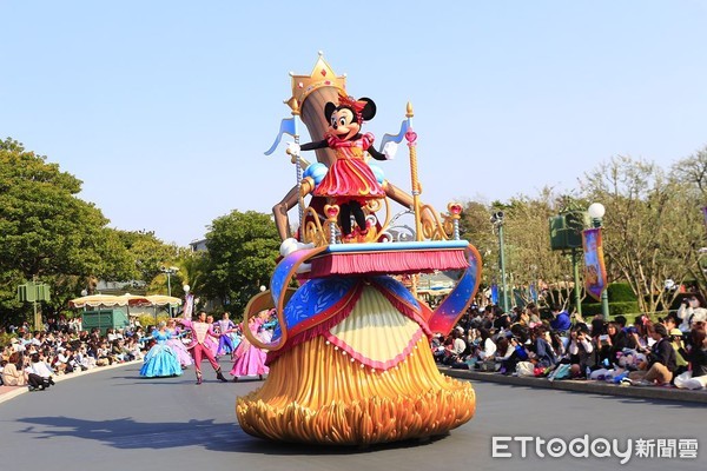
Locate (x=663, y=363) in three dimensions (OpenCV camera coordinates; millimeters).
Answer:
(4623, 1904, 13438)

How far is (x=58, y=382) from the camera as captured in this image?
26062 mm

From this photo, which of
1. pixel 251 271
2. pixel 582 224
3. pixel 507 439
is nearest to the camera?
pixel 507 439

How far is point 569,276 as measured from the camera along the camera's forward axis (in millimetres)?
40375

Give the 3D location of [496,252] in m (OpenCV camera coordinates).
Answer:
(6.87, 0.82, 43.28)

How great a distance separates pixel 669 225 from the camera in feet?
112

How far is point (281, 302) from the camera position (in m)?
9.84

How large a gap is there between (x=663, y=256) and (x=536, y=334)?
18811 millimetres

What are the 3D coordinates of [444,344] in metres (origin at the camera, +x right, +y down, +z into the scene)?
(2.30, 2.74, 22.72)

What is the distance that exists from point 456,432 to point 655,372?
449 centimetres

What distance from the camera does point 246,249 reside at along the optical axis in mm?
59188

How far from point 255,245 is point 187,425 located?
154 ft

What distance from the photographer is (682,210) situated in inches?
1371

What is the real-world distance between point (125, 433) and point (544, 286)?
31.8 m

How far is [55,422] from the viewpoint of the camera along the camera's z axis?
48.8ft

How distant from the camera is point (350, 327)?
9.59m

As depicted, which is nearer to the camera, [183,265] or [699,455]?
[699,455]

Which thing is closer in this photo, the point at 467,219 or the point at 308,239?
the point at 308,239

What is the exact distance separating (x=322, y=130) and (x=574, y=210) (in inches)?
603

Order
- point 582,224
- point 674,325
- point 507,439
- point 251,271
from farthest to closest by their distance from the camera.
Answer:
point 251,271
point 582,224
point 674,325
point 507,439

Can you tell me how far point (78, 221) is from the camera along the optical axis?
46.8 m

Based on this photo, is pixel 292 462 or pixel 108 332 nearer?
pixel 292 462

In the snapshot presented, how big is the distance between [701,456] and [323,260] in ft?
13.5
